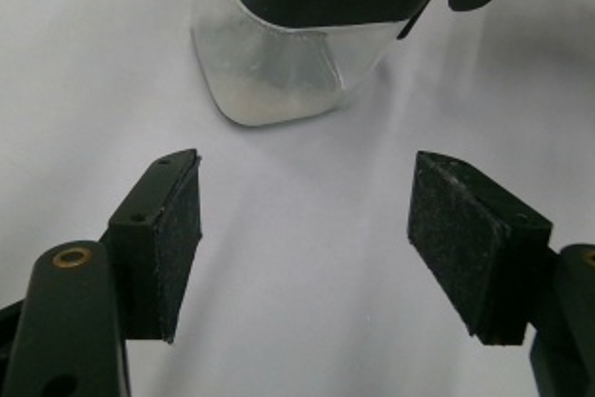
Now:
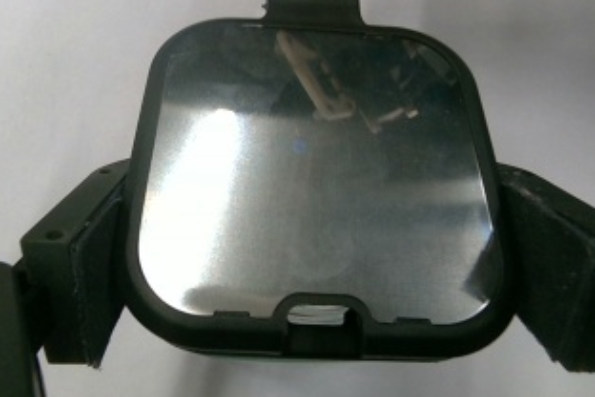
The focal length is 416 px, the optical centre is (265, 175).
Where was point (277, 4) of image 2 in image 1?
out of view
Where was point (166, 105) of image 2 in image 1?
out of view
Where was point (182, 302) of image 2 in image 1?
out of view
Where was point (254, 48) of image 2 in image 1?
out of view
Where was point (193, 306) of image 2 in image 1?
out of view
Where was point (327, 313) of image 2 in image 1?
out of view
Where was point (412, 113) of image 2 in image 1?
out of view
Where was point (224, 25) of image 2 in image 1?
out of view
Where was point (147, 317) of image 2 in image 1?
on the gripper
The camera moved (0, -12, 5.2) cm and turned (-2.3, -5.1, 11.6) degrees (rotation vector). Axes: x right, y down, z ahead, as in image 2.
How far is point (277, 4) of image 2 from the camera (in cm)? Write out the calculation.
In image 1: out of view, so can't triangulate
Depth ≈ 10.0 cm
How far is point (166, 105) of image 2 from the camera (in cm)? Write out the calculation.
In image 1: out of view, so can't triangulate
Depth ≈ 8.6 cm
